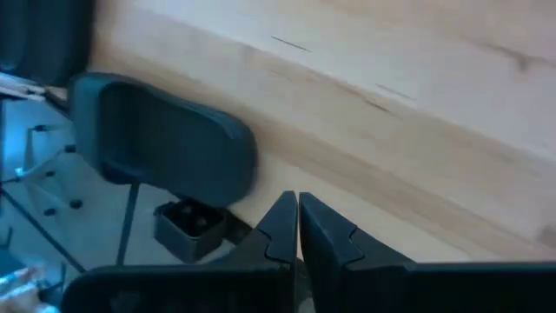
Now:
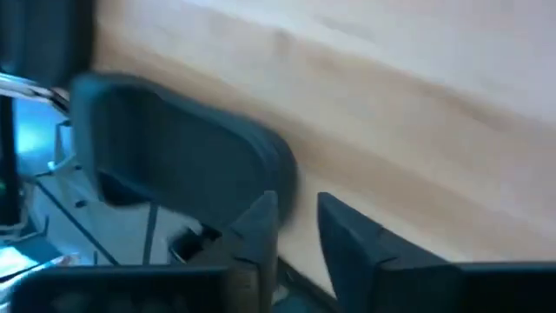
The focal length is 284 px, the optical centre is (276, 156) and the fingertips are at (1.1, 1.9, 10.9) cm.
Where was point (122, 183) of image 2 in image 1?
[119, 168]
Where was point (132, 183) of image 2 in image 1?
[127, 167]
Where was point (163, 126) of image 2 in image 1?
[152, 115]
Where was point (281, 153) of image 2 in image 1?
[247, 138]
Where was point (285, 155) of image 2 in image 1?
[250, 139]
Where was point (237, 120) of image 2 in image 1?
[212, 112]
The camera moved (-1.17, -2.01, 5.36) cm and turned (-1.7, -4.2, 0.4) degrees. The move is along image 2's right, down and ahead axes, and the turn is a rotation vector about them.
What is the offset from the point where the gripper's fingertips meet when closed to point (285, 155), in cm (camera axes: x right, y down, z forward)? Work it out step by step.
In image 1: (250, 139)
Lens distortion: small
Corrected for the turn = (250, 139) rotated by (1.7, 4.2, -0.4) degrees = (271, 131)
Shift in y = 131 - 155 = -24 px
Pixels from centre = 131 - 156 = -25 px
Depth = (focal length × move down - pixels from centre × move ahead) / shift = (284 × (-2.01) - (-25) × 5.36) / (-24) = (-570.84 - (-134)) / (-24) = -436.84 / (-24) = 18.2 cm
Right of the camera = (x - centre x) × depth / focal length = (285 - 276) × 18.2 / 284 = 0.6 cm
Down from the camera = (y - centre y) × depth / focal length = (155 - 156) × 18.2 / 284 = -0.1 cm
From the fingertips = (right, down, depth) - fingertips = (0.6, -0.1, 18.2) - (1.1, 1.9, 10.9) = (-0.5, -2.0, 7.3) cm
Between the fingers? no
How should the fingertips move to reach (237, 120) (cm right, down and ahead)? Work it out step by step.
In image 1: (212, 112)
Lens distortion: small
Corrected for the turn = (212, 112) rotated by (1.7, 4.2, -0.4) degrees = (233, 104)
Shift in y = 104 - 120 = -16 px
Pixels from centre = 104 - 156 = -52 px
Depth = (focal length × move down - pixels from centre × move ahead) / shift = (284 × (-2.01) - (-52) × 5.36) / (-16) = (-570.84 - (-278.72)) / (-16) = -292.12 / (-16) = 18.3 cm
Right of the camera = (x - centre x) × depth / focal length = (237 - 276) × 18.3 / 284 = -2.5 cm
Down from the camera = (y - centre y) × depth / focal length = (120 - 156) × 18.3 / 284 = -2.3 cm
From the fingertips = (right, down, depth) - fingertips = (-2.5, -2.3, 18.3) - (1.1, 1.9, 10.9) = (-3.6, -4.2, 7.4) cm
Between the fingers? no
